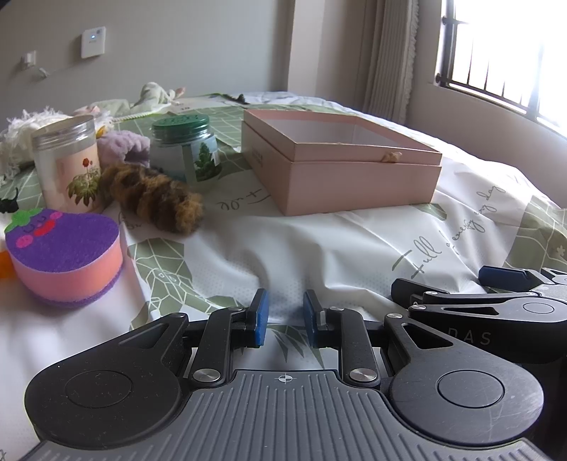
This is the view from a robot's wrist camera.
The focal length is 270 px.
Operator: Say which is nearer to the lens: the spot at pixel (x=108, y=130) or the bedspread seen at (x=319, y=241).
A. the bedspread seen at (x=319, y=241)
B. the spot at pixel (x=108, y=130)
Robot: A
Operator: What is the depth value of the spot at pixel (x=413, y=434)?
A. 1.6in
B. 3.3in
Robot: A
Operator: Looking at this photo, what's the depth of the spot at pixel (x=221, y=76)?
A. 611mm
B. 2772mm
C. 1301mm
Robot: C
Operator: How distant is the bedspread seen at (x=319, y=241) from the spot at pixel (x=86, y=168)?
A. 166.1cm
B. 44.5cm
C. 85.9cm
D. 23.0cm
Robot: D
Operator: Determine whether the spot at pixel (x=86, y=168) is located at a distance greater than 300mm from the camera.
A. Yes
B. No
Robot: B
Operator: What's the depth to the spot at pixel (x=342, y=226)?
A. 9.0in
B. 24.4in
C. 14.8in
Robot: A
